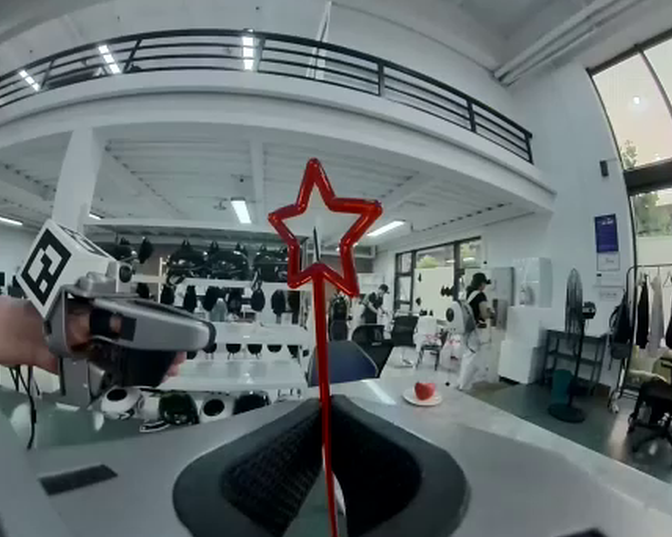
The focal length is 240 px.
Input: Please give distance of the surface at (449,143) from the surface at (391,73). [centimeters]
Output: 111.1cm
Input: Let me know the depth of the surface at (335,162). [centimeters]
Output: 275.8cm
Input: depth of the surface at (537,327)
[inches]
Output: 97.8in
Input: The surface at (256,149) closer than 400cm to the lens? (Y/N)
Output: Y
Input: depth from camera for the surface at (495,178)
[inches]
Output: 93.8in
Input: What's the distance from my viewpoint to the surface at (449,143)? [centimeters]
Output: 219.8cm
